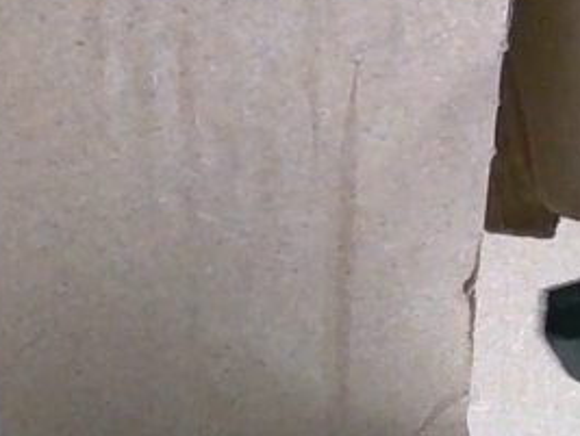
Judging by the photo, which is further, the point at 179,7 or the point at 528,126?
the point at 528,126

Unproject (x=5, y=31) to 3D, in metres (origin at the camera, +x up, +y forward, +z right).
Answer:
(0.015, 0.067, -0.023)

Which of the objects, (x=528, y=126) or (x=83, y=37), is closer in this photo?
(x=83, y=37)

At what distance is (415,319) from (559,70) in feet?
0.096

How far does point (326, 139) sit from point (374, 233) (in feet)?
0.034

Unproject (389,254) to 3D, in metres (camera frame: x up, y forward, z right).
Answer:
(-0.004, 0.083, 0.010)

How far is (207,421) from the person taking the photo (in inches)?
3.13

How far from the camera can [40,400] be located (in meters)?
0.073

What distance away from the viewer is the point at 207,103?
7.3 cm

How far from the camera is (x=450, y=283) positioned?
0.086 meters

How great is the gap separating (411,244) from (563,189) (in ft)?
0.073

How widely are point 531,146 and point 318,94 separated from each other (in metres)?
0.033

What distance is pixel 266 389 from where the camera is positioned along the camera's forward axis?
81 mm

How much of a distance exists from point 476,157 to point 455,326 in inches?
0.69

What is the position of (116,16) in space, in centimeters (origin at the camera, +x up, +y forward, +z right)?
(1.7, 6.9, -1.4)

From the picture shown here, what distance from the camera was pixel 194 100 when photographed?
2.88 inches

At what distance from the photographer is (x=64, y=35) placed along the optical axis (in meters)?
0.069

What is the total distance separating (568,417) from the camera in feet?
0.615

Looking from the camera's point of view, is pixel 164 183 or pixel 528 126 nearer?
pixel 164 183

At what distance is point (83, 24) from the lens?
0.069 meters
